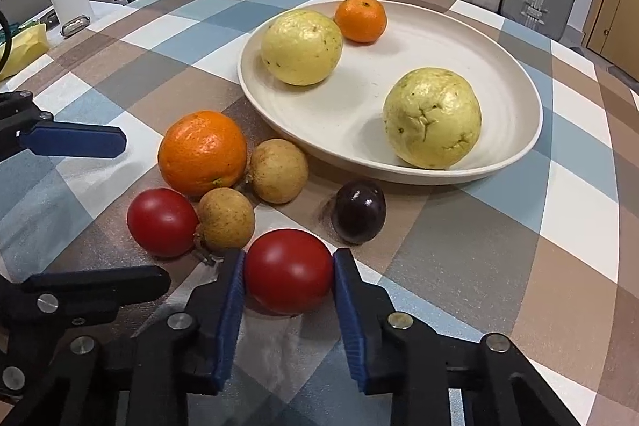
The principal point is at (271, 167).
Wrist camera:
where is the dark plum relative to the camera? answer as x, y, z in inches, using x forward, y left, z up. 5.1, -1.1, -0.4
